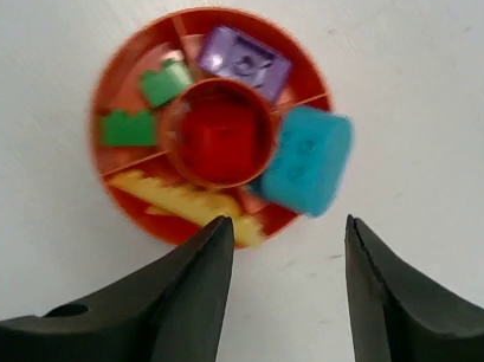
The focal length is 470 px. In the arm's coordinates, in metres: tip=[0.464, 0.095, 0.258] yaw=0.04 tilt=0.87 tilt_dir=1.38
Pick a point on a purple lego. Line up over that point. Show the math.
Purple lego: pixel (232, 56)
Where the gripper would land: (238, 192)
Gap right in the picture ≈ -0.002 m
Gap up in the picture ≈ 0.086 m
Picture right, in the arm's axes = (cos(yaw), sin(yaw)) = (cos(0.04), sin(0.04)) = (0.999, 0.040)
Picture up, in the arm's axes = (-sin(yaw), cos(yaw)) = (-0.040, 0.999)
Move = gap right × picture right + gap up × picture up = -0.002 × (0.999, 0.040) + 0.086 × (-0.040, 0.999) = (-0.005, 0.086) m
New position = tip + move = (0.464, 0.095) + (-0.005, 0.086) = (0.459, 0.181) m
Distance to move = √((-0.005)² + 0.086²) = 0.086 m
Lined up before moving (within 0.02 m)? 0.086 ≥ 0.02, so no
